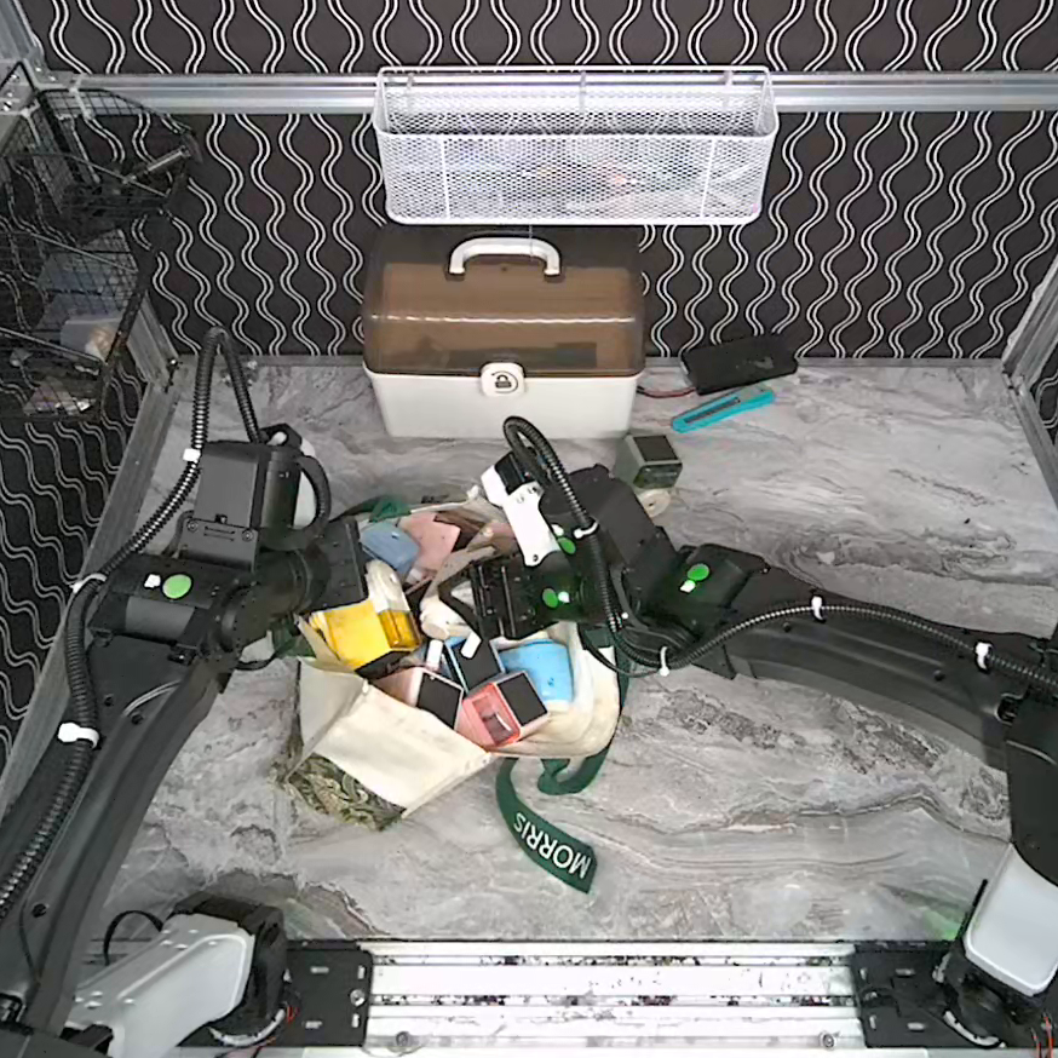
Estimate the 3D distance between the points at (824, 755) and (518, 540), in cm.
41.1
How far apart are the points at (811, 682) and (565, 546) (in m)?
0.184
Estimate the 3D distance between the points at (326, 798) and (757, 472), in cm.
62.7
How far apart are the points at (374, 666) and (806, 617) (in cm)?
39.3
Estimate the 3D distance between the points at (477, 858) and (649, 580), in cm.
37.5
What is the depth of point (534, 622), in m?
0.727
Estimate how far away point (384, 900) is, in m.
0.813
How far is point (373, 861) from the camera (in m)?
0.830
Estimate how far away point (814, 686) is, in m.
0.555
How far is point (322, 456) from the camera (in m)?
1.125
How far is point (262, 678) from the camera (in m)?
0.944
